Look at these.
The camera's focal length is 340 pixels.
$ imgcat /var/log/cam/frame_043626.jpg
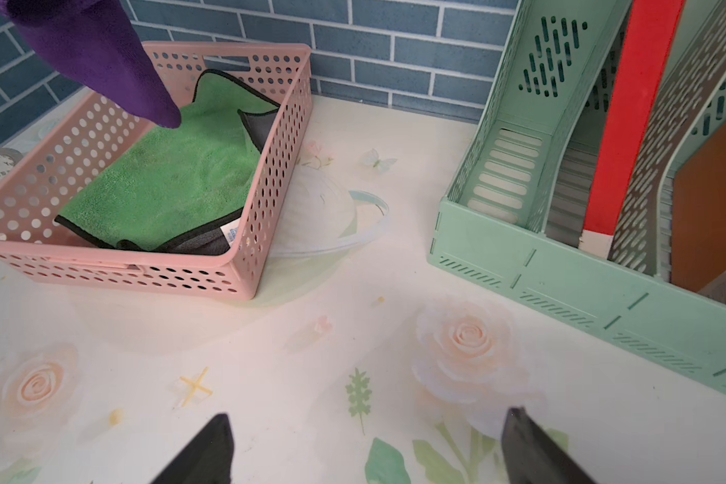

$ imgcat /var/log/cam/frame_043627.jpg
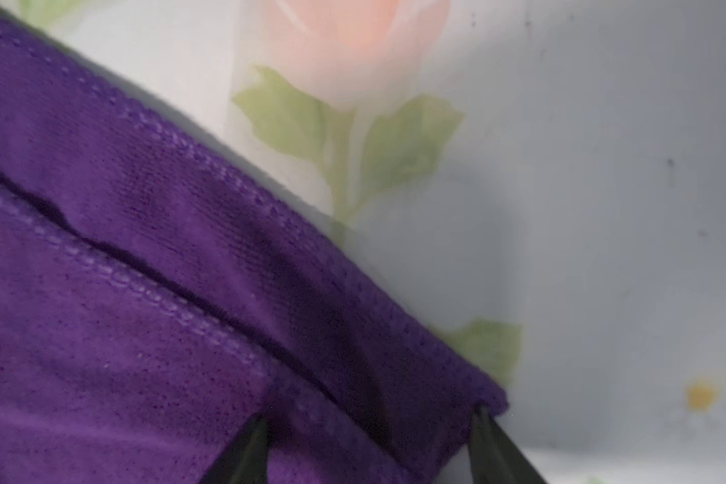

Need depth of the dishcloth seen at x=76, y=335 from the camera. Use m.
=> 0.096
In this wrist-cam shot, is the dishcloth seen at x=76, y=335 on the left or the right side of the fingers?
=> left
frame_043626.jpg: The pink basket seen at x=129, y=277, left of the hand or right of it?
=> left
